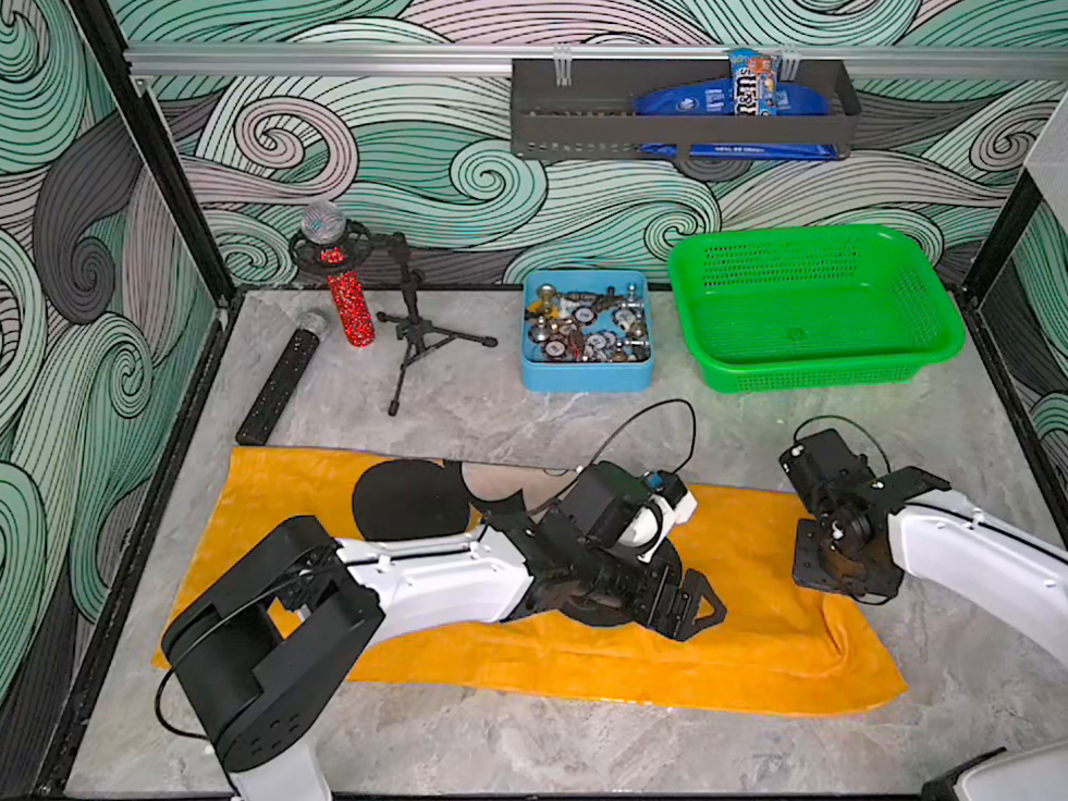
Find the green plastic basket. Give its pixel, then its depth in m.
(821, 308), 1.197 m
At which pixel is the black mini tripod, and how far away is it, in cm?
(417, 334), 109.3 cm
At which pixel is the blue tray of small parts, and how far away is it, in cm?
(590, 331), 117.3 cm
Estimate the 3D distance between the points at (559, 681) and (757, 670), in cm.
21.3
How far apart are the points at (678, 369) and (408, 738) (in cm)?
58.7
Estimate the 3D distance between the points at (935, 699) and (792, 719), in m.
0.159
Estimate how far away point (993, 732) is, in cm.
82.3
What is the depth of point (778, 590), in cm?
91.9
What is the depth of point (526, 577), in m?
0.626
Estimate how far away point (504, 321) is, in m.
1.200
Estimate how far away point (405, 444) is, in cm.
105.3
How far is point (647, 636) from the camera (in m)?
0.877
